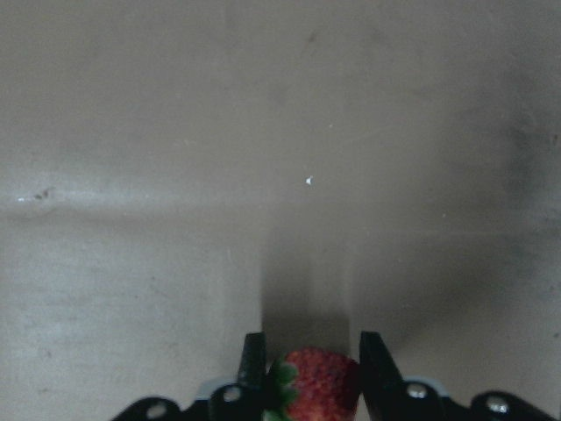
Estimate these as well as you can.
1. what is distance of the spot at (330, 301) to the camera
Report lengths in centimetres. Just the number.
16.0
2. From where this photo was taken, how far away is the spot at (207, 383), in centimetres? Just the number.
15.5
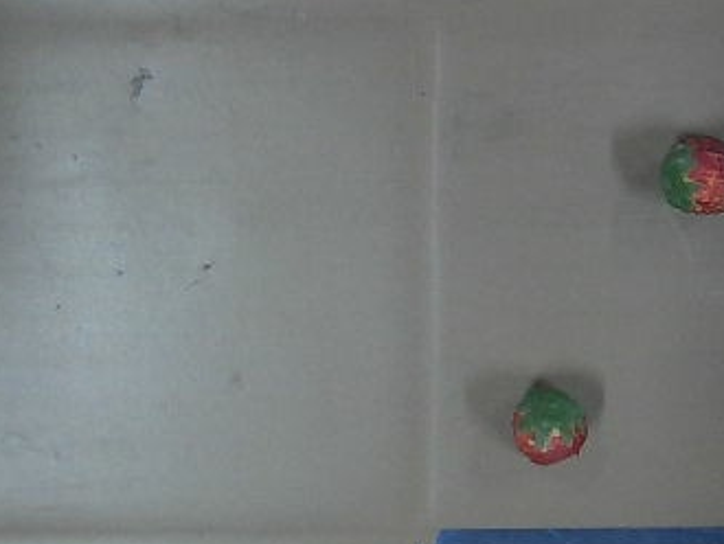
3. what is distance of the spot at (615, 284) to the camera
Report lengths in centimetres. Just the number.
43.6
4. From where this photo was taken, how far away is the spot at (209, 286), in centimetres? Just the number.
44.2
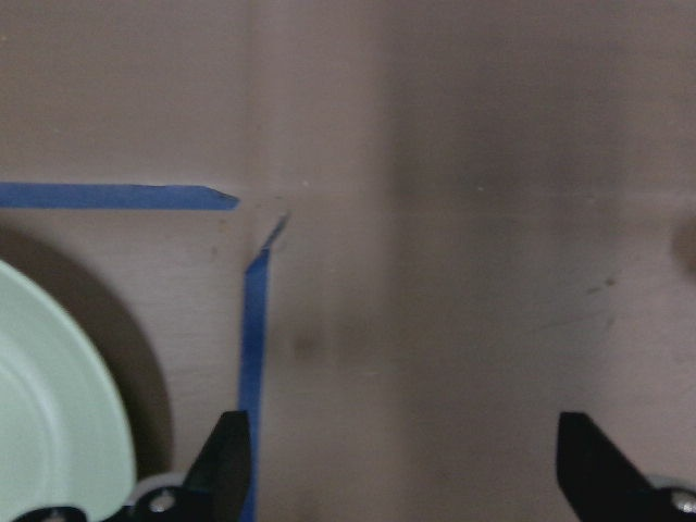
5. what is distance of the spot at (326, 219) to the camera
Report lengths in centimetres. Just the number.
21.4
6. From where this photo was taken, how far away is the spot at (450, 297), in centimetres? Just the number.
22.3
